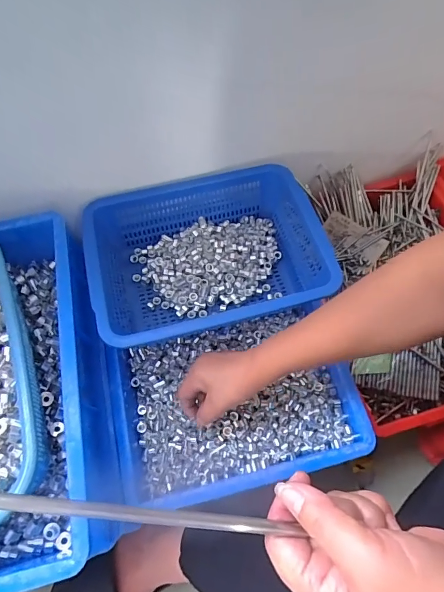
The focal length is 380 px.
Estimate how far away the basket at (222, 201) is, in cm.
54.8
